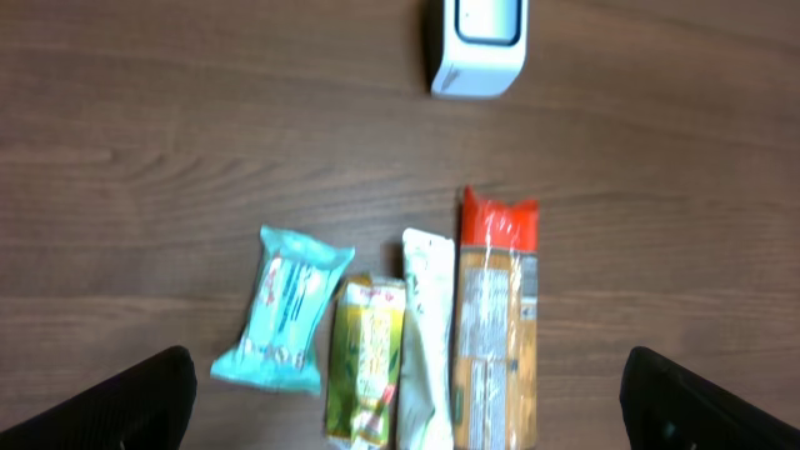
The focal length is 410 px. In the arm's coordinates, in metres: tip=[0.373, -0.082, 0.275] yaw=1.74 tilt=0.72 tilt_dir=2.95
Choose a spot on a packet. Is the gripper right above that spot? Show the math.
Packet: pixel (270, 363)
Spot straight below the gripper: (307, 328)
Gap right in the picture ≈ -0.028 m
Gap up in the picture ≈ -0.027 m
Picture right, in the arm's axes = (cos(yaw), sin(yaw)) = (cos(1.74), sin(1.74)) = (-0.168, 0.986)
Picture up, in the arm's axes = (-sin(yaw), cos(yaw)) = (-0.986, -0.168)
Move = gap right · picture right + gap up · picture up = -0.028 · (-0.168, 0.986) + (-0.027) · (-0.986, -0.168) = (0.031, -0.023) m
New position = tip + move = (0.373, -0.082) + (0.031, -0.023) = (0.404, -0.105) m
Distance to move = √(0.031² + (-0.023)²) = 0.039 m
Lined up (within 0.02 m)? 0.039 ≥ 0.02, so no
